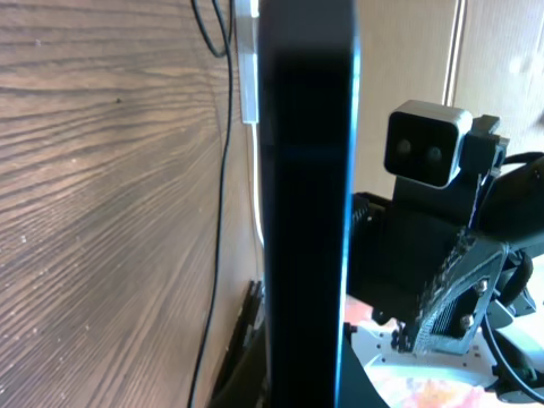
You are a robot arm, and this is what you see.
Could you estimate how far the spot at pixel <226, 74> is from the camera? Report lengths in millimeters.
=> Roughly 475 millimeters from the viewpoint.
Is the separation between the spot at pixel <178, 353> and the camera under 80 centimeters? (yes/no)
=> yes
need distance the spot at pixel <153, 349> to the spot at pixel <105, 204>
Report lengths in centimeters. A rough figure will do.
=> Estimated: 13 centimeters.
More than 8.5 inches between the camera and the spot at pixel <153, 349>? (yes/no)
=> yes
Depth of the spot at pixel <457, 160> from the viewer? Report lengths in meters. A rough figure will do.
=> Depth: 0.19 meters.
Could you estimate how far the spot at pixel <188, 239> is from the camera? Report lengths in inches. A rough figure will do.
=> The camera is 14 inches from the spot at pixel <188, 239>.
